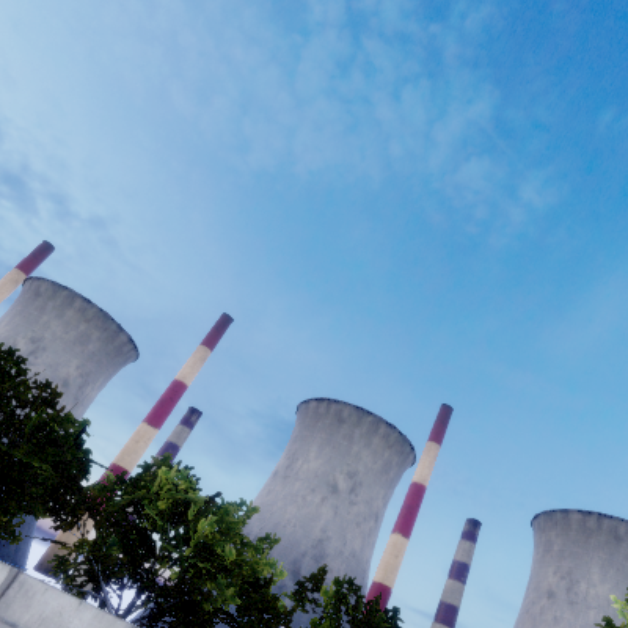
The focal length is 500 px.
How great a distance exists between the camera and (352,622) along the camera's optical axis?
13494 mm

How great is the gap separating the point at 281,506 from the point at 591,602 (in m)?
50.8

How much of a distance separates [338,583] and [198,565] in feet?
15.1

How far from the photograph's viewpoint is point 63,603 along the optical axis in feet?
34.7

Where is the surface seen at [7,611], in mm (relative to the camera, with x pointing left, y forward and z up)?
(6369, 10496, -6349)

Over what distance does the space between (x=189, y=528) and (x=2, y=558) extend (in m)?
83.7

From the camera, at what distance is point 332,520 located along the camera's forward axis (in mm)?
74564

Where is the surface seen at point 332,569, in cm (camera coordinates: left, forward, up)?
(-291, 6978, -3834)

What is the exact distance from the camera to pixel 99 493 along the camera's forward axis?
15860 millimetres

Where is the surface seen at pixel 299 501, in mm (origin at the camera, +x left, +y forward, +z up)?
(1988, 76390, -30252)

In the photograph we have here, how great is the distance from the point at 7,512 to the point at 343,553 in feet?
212

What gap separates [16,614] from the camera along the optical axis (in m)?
10.5

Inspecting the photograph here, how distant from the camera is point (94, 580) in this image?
1795 centimetres

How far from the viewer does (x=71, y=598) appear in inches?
418

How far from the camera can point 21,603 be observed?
1059 centimetres

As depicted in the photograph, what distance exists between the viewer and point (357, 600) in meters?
13.9
